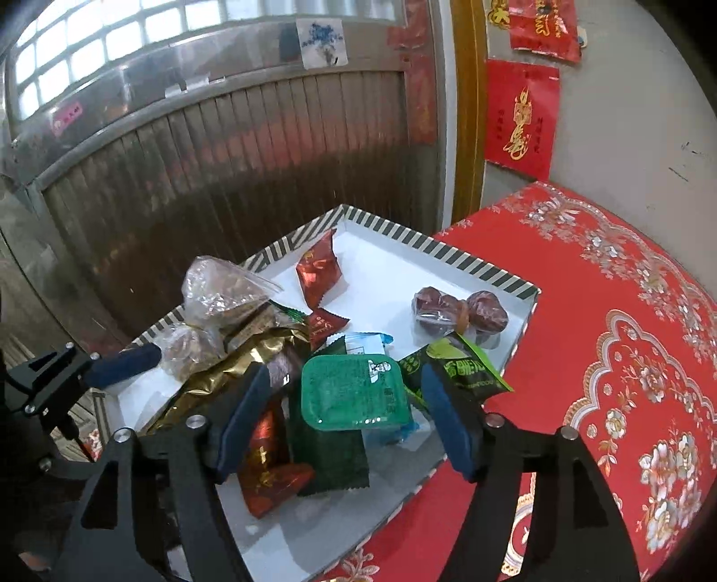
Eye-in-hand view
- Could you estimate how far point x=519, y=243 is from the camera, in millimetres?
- About 281 mm.
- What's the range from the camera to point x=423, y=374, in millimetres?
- About 108 mm.
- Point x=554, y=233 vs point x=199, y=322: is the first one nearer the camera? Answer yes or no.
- No.
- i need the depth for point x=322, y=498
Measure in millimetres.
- About 130 mm.
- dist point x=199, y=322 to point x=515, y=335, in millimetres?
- About 245 mm.
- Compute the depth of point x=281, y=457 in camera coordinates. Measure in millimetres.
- About 131 mm.
